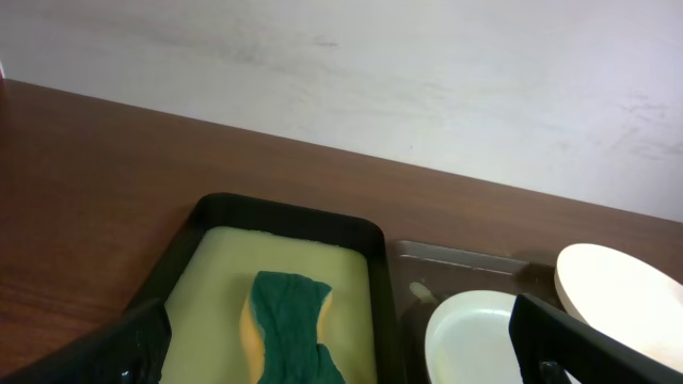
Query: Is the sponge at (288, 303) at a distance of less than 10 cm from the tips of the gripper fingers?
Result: nope
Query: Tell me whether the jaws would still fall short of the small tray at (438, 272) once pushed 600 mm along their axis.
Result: nope
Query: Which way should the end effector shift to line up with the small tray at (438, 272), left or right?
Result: Right, that's it.
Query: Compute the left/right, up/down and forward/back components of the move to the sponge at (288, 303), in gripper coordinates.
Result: In gripper coordinates, the offset from the fingertips to the sponge at (288, 303) is 4.1 cm to the left, 12.3 cm down and 13.2 cm forward.
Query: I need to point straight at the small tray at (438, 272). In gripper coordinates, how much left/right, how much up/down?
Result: The gripper should go 10.8 cm to the right and 18.0 cm down.
